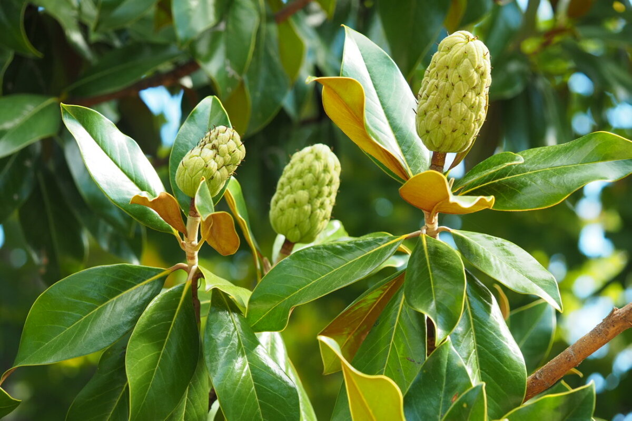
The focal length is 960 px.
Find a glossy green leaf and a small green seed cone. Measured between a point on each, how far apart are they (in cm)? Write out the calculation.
Glossy green leaf: pixel (315, 276), depth ~ 77.4 cm
Small green seed cone: pixel (454, 94), depth ~ 76.0 cm
Gap across the image ~ 18.3 cm
Depth gap = 77.4 - 76.0 = 1.4 cm
Straight-line distance = sqrt(gap across the image**2 + depth gap**2) = sqrt(18.3**2 + 1.4**2) = 18.4 cm
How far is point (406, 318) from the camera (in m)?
0.78
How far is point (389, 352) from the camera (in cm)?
76.3
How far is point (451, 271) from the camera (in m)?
0.74
